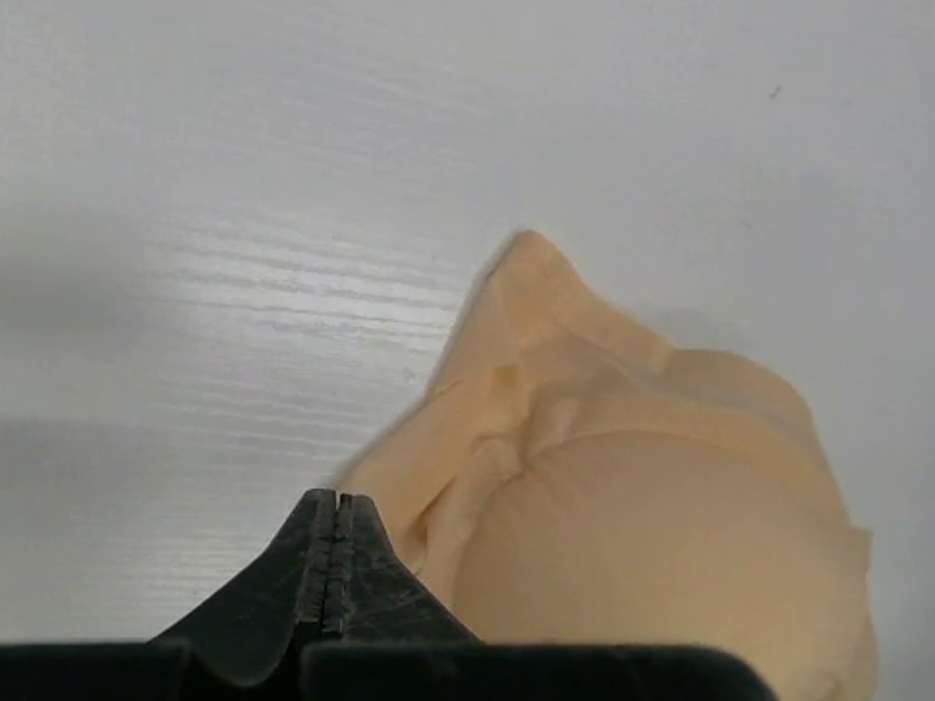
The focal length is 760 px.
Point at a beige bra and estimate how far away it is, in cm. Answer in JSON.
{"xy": [592, 481], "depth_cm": 23.2}
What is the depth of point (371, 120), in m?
0.216
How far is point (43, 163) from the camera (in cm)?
18.1
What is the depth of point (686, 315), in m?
0.284
